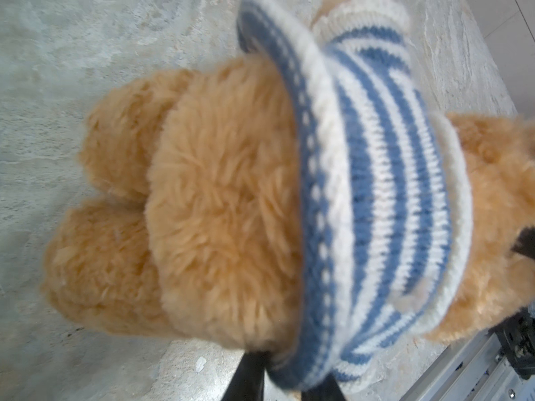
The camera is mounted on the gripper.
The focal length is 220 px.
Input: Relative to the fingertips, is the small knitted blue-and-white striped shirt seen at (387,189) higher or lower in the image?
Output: higher
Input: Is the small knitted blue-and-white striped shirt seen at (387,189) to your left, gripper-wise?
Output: no
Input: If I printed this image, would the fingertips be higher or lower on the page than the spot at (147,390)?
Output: higher
